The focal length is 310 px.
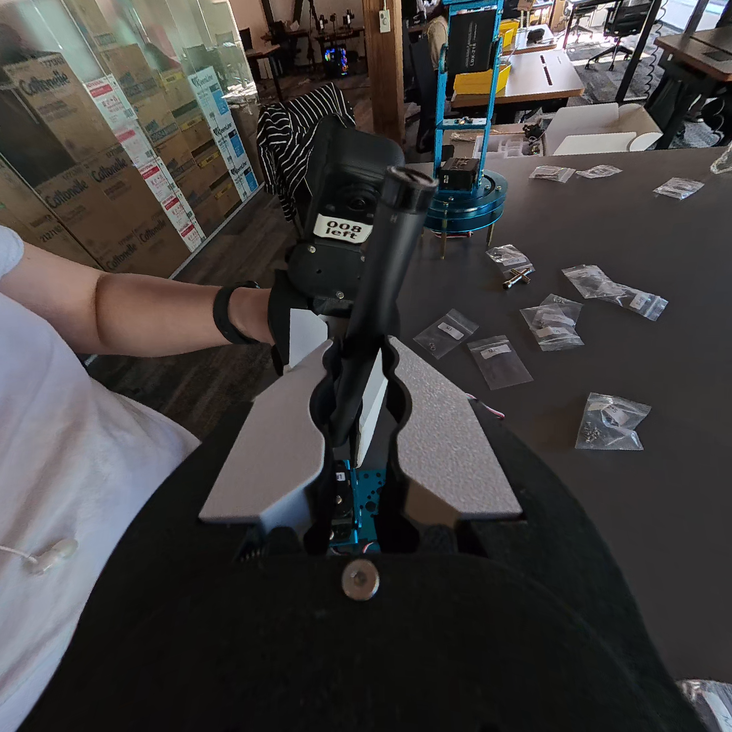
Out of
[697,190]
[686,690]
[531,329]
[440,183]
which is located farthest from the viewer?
[697,190]

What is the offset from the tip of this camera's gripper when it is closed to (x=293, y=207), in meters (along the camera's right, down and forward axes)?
(-0.438, -0.946, 1.706)

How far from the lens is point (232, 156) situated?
3.076m

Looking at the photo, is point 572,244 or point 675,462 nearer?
point 675,462

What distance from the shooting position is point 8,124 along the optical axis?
5.158 ft

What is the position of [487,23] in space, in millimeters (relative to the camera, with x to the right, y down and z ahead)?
(108, -306, 274)

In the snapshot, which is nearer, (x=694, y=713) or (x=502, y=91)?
(x=694, y=713)

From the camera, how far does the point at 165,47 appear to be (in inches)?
91.82

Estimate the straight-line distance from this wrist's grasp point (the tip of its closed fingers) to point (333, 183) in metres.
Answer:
0.088

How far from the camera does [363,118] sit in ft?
14.762

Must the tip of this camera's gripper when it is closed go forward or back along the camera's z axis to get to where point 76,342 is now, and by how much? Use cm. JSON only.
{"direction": "forward", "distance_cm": 17.7}

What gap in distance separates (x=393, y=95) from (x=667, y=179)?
331.7cm

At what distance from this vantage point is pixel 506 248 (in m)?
0.421

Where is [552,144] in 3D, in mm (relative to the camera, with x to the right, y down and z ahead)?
(747, -889, 1232)

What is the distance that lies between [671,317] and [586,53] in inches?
295.31

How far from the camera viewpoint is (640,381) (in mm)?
277

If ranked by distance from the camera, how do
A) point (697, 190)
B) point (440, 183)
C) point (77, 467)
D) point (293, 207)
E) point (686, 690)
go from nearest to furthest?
point (686, 690)
point (77, 467)
point (440, 183)
point (697, 190)
point (293, 207)

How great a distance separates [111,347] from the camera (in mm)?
341

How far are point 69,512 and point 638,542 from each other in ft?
1.246

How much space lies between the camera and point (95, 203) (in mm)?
1955

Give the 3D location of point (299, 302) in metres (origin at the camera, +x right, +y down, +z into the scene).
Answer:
(-0.045, -0.043, 0.207)

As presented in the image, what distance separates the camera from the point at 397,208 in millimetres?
96

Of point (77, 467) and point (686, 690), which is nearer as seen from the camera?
point (686, 690)

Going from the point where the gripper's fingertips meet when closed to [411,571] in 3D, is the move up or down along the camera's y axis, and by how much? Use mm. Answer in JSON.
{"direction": "down", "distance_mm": 47}

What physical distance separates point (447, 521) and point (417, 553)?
0.042 ft

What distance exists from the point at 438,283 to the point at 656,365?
0.772 ft

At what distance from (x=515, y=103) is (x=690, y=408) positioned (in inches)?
98.16
